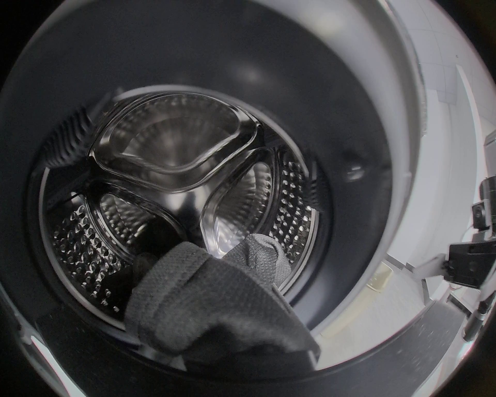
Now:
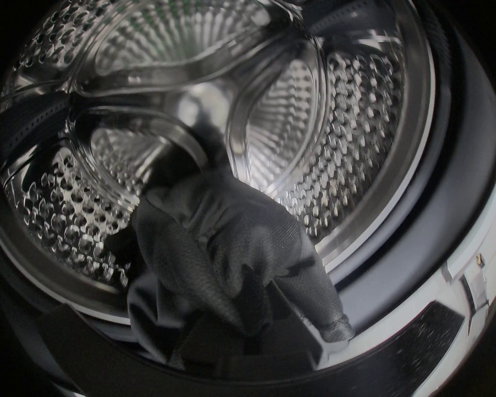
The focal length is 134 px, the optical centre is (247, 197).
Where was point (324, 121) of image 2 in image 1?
[278, 202]
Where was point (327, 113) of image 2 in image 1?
[280, 197]
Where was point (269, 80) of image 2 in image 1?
[235, 180]
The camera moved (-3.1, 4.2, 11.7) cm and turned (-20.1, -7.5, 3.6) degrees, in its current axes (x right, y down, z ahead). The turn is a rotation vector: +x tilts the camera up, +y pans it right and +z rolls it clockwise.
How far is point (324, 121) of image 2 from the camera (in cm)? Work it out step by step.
Match in image 1: (278, 202)
Lens distortion: too large to triangulate
Depth ≈ 25.3 cm
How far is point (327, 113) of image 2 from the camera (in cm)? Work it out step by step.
Match in image 1: (280, 197)
Lens distortion: too large to triangulate
Depth ≈ 24.0 cm
